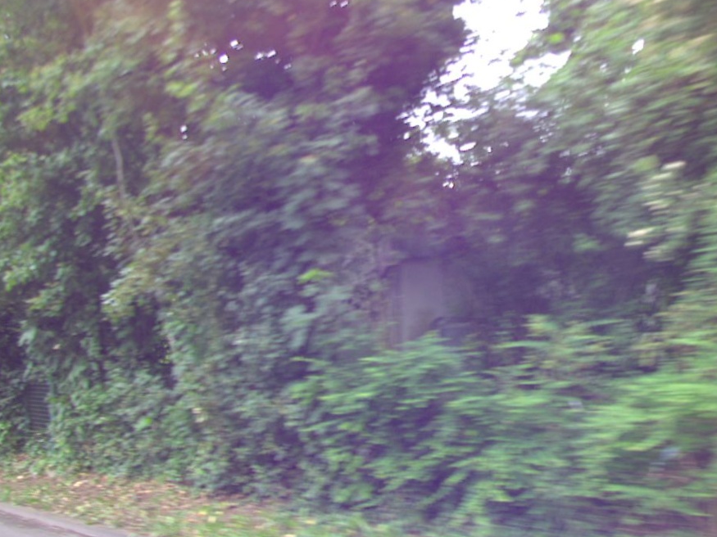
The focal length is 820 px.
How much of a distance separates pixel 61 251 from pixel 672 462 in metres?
6.12

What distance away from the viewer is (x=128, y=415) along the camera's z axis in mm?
7606

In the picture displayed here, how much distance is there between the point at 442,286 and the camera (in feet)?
29.5

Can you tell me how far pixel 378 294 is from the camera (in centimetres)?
579

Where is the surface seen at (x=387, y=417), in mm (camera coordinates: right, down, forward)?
(210, 997, 5584)

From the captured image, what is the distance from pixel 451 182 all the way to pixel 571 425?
3041 mm

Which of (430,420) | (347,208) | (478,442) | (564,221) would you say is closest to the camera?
(478,442)

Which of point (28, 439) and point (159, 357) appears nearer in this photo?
point (159, 357)

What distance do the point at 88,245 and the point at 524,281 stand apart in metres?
4.67

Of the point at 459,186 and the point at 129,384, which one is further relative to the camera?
the point at 129,384

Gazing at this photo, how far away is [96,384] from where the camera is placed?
29.4 feet

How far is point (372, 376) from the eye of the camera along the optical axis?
558 centimetres

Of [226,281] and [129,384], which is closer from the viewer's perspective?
[226,281]

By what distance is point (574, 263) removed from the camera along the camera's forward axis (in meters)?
7.13

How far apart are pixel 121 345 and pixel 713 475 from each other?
6387 mm

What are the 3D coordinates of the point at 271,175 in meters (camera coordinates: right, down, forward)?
(-0.66, -0.69, 6.52)

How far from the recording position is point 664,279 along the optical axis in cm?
611

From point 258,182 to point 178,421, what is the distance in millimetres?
2629

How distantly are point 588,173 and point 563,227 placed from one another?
51 cm

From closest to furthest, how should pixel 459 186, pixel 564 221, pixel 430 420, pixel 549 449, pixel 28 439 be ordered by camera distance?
pixel 549 449 → pixel 430 420 → pixel 564 221 → pixel 459 186 → pixel 28 439

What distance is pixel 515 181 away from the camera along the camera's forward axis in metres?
6.55

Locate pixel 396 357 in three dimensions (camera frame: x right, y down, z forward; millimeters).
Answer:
(270, 606, 5707)

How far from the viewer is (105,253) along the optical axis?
28.5 feet
